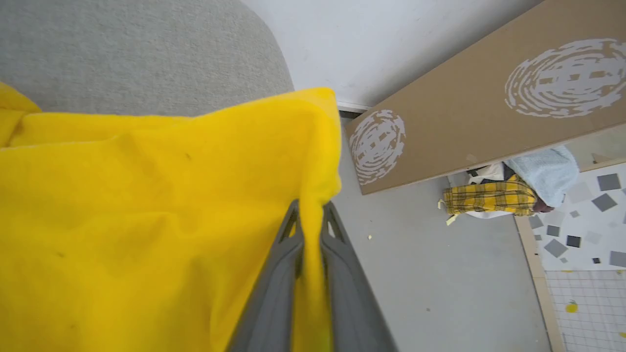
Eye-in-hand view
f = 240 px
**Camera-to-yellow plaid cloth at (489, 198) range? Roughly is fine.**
88 centimeters.

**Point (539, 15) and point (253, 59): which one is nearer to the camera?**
Point (253, 59).

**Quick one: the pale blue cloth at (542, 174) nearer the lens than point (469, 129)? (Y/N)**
N.

